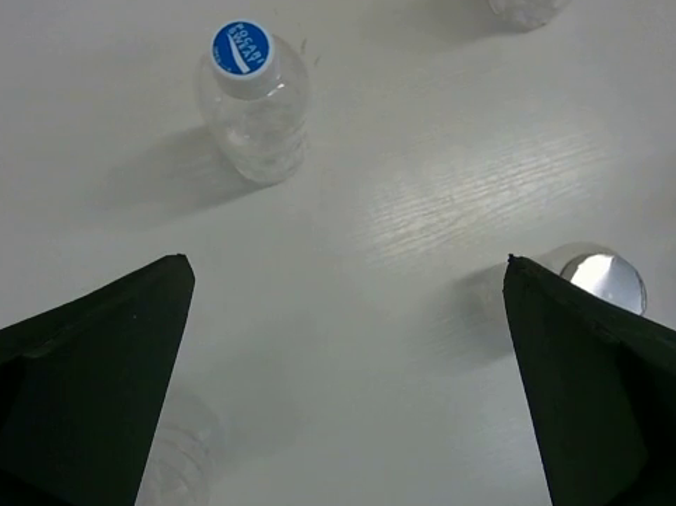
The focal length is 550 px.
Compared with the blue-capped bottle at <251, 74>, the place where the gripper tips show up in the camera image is lower.
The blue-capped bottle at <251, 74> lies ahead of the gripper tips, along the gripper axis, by 4.5in.
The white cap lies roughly 5.3in from the fingertips.
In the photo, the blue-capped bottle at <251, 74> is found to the left of the gripper.
